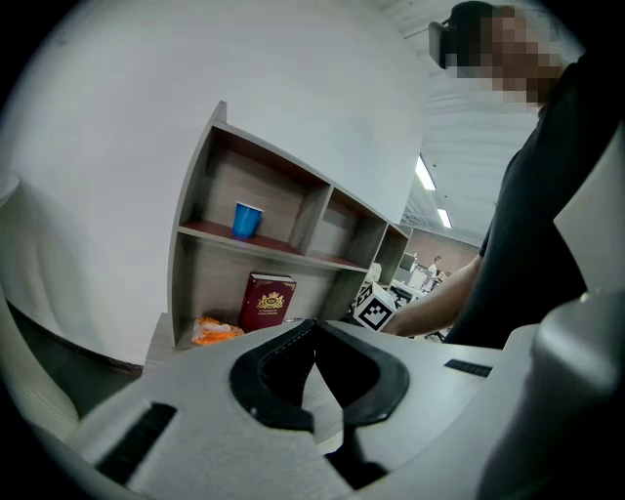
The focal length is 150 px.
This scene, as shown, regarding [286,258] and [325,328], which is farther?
[286,258]

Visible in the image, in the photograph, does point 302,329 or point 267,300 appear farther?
point 267,300

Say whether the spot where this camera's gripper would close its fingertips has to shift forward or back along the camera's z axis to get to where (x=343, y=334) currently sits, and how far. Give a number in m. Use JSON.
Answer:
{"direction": "back", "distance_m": 0.027}

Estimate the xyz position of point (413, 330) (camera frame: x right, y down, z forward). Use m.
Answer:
(0.225, 0.185, 0.266)

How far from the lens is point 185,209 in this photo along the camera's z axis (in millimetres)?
243

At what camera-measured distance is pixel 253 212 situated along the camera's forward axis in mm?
327

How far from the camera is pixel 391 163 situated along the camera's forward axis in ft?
2.14

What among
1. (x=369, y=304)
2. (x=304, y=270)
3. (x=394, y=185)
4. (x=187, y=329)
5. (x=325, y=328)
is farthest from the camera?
(x=394, y=185)

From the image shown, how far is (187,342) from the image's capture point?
31.3 cm

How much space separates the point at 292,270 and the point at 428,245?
5.69 m

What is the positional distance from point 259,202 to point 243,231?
130mm

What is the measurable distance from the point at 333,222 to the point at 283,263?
0.25m

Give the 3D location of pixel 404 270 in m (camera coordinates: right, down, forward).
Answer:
(1.783, 0.443, 2.569)

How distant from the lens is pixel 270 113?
13.43 inches

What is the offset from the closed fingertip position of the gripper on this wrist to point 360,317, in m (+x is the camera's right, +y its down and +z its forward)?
(0.089, 0.087, 0.163)

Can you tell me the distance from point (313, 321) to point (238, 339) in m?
0.05

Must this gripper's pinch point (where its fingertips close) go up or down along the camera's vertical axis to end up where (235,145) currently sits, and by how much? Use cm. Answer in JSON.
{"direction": "up", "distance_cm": 29.9}

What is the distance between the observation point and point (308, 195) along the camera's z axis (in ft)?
1.52

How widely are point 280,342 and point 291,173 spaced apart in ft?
1.37

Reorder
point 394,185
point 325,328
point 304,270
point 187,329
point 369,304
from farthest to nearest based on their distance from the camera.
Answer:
point 394,185 → point 304,270 → point 187,329 → point 369,304 → point 325,328

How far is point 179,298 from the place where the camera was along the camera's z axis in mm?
332

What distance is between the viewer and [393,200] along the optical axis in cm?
74.2

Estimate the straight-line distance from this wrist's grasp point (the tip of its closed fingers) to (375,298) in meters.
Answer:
0.21

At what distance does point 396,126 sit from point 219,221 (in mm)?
958

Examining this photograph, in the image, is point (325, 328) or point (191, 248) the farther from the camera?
point (191, 248)

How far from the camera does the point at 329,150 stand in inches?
18.65

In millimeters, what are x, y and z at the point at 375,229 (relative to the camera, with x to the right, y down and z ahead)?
(264, -81, 589)
